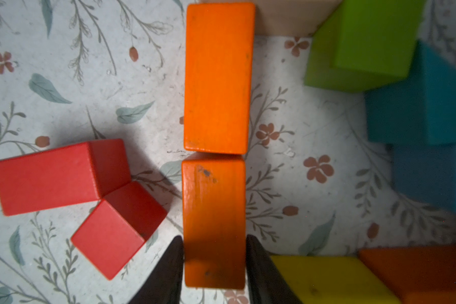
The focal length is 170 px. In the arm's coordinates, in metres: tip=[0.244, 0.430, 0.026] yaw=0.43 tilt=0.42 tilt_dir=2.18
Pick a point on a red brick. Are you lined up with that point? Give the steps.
Red brick: at (46, 178)
Going straight down, the gripper lands at: (217, 246)
Offset right in the picture ≈ -0.086 m
Offset up in the picture ≈ 0.036 m
Picture right, in the arm's axes = (cos(yaw), sin(yaw)) = (cos(0.43), sin(0.43)) = (0.909, 0.417)
Picture up, in the arm's axes = (-sin(yaw), cos(yaw)) = (-0.417, 0.909)
Move = offset right * picture right + offset up * picture up = -0.086 * (0.909, 0.417) + 0.036 * (-0.417, 0.909) = (-0.093, -0.003) m
Target = tip + move = (0.244, 0.430) + (-0.093, -0.003) = (0.151, 0.427) m
Distance to move = sqrt((-0.093)^2 + (-0.003)^2) = 0.093 m
Lined up (within 0.02 m)? 0.093 >= 0.02, so no
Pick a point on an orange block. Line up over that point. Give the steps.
Orange block: at (213, 205)
Going straight down, the gripper lands at: (217, 246)
Offset right in the picture ≈ 0.000 m
Offset up in the picture ≈ 0.028 m
Picture right, in the arm's axes = (cos(yaw), sin(yaw)) = (cos(0.43), sin(0.43)) = (0.909, 0.417)
Picture up, in the arm's axes = (-sin(yaw), cos(yaw)) = (-0.417, 0.909)
Move = offset right * picture right + offset up * picture up = 0.000 * (0.909, 0.417) + 0.028 * (-0.417, 0.909) = (-0.012, 0.025) m
Target = tip + move = (0.244, 0.430) + (-0.012, 0.025) = (0.232, 0.455) m
Distance to move = sqrt((-0.012)^2 + 0.025^2) = 0.028 m
Lined up to begin with (within 0.02 m)? 0.028 >= 0.02, so no
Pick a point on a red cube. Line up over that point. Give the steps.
Red cube: at (110, 242)
Going straight down, the gripper lands at: (217, 246)
Offset right in the picture ≈ -0.053 m
Offset up in the picture ≈ 0.008 m
Picture right, in the arm's axes = (cos(yaw), sin(yaw)) = (cos(0.43), sin(0.43)) = (0.909, 0.417)
Picture up, in the arm's axes = (-sin(yaw), cos(yaw)) = (-0.417, 0.909)
Move = offset right * picture right + offset up * picture up = -0.053 * (0.909, 0.417) + 0.008 * (-0.417, 0.909) = (-0.052, -0.015) m
Target = tip + move = (0.244, 0.430) + (-0.052, -0.015) = (0.192, 0.415) m
Distance to move = sqrt((-0.052)^2 + (-0.015)^2) = 0.054 m
Lined up to begin with (within 0.02 m)? 0.054 >= 0.02, so no
